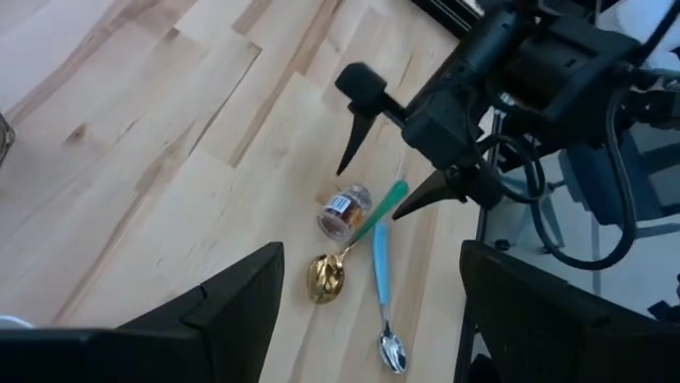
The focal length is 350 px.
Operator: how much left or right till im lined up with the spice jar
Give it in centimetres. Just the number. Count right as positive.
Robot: -0.6
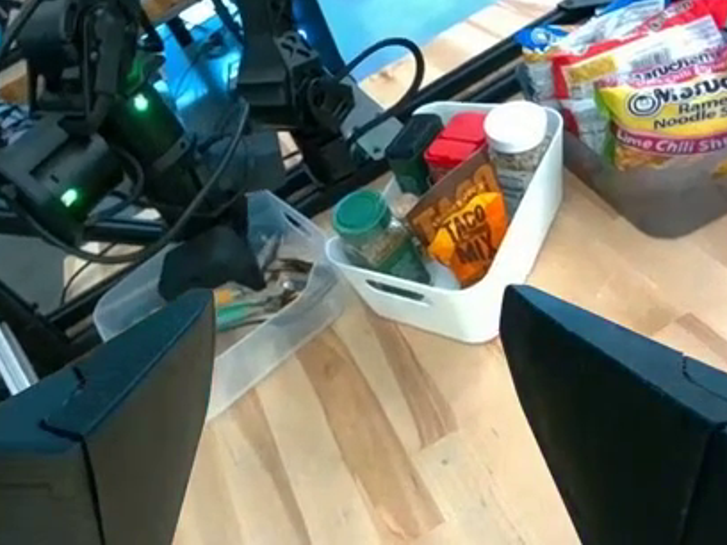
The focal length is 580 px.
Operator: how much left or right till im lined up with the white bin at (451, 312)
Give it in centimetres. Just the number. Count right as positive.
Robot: 8.7
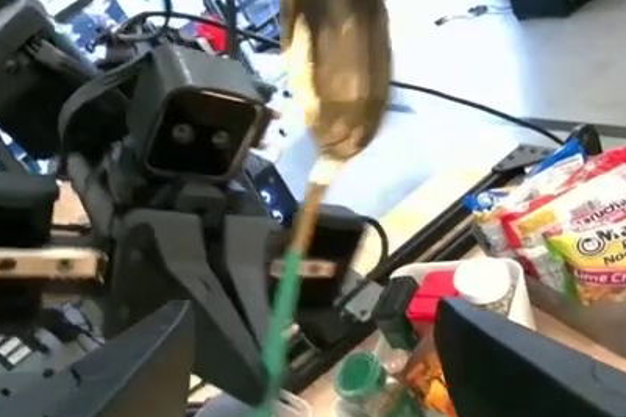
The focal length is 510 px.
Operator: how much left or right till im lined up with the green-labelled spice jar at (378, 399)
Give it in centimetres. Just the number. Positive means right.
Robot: 7.2
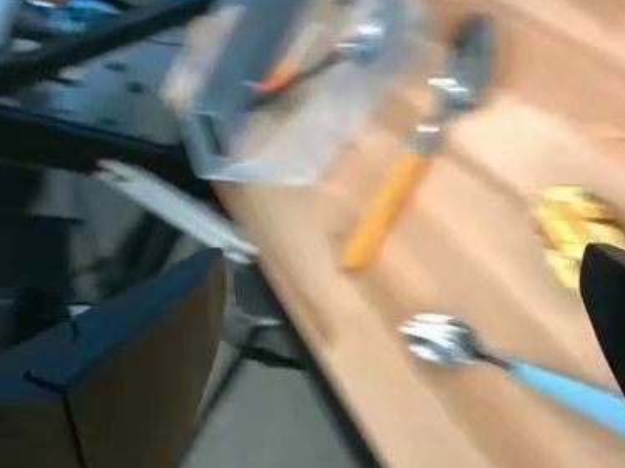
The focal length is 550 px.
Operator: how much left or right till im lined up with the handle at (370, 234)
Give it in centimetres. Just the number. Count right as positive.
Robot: -0.7
